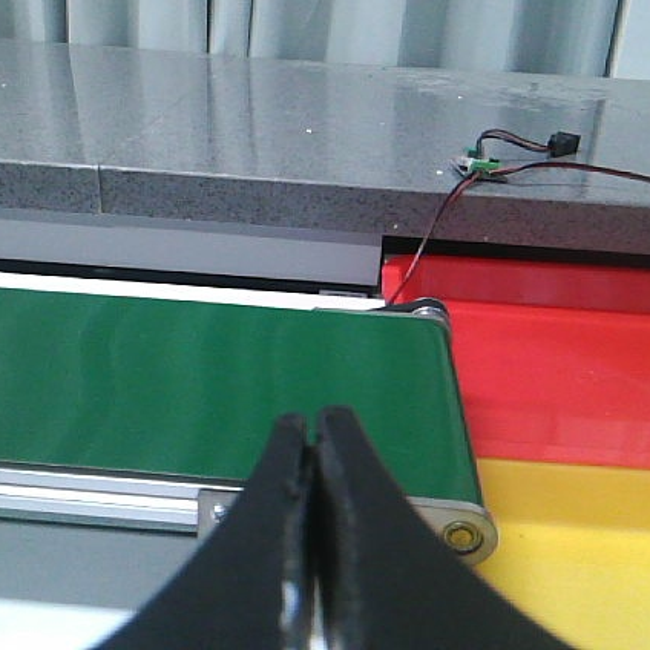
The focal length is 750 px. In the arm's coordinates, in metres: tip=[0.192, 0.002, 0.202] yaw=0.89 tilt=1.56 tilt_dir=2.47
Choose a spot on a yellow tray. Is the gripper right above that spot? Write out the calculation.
Yellow tray: pixel (649, 543)
Where the gripper would land: below the picture
Error right in the picture ≈ 0.166 m
Error up in the picture ≈ 0.203 m
Picture right, in the arm's axes = (cos(yaw), sin(yaw)) = (cos(0.89), sin(0.89)) = (0.629, 0.777)
Picture up, in the arm's axes = (-sin(yaw), cos(yaw)) = (-0.777, 0.629)
Move = error right * picture right + error up * picture up = 0.166 * (0.629, 0.777) + 0.203 * (-0.777, 0.629) = (-0.053, 0.257) m
Target = tip + move = (0.192, 0.002) + (-0.053, 0.257) = (0.139, 0.259) m
Length of the move = sqrt((-0.053)^2 + 0.257^2) = 0.262 m
Lined up (within 0.02 m)? 0.262 >= 0.02, so no
